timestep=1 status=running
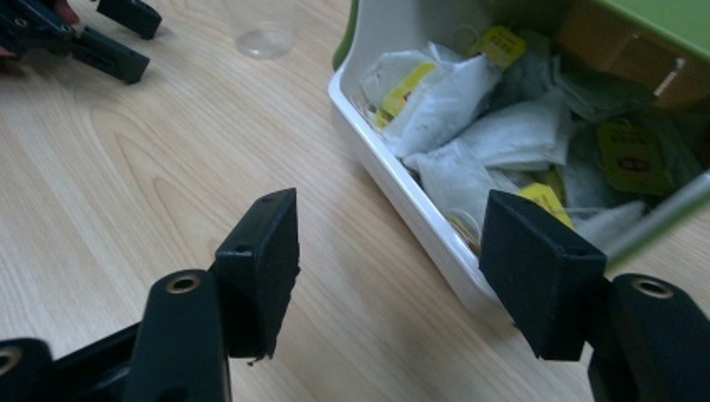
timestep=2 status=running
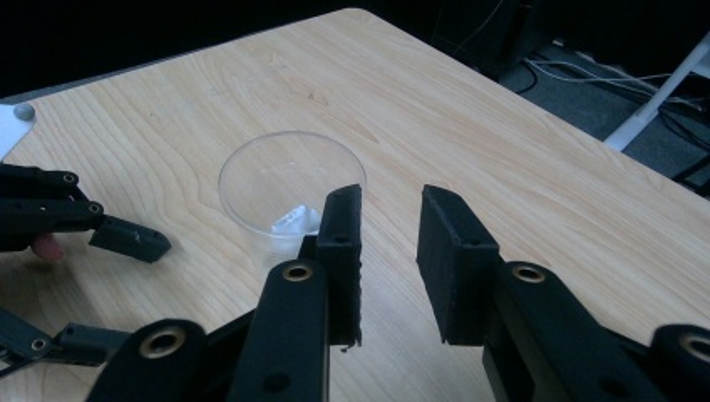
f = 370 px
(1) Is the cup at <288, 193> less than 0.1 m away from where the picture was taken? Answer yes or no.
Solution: no
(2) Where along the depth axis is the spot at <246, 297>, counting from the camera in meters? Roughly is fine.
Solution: 0.23 m
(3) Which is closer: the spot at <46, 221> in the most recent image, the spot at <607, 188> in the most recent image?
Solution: the spot at <46, 221> in the most recent image
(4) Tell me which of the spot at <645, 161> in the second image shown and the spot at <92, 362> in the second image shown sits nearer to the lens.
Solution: the spot at <92, 362> in the second image shown
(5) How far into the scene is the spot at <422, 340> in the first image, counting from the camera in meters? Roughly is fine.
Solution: 0.16 m
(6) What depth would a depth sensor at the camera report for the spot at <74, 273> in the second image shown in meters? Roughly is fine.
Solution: 0.23 m
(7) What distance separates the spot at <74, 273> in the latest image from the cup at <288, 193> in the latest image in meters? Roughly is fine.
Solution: 0.15 m
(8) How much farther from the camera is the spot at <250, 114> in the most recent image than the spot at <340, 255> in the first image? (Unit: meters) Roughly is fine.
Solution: 0.16 m
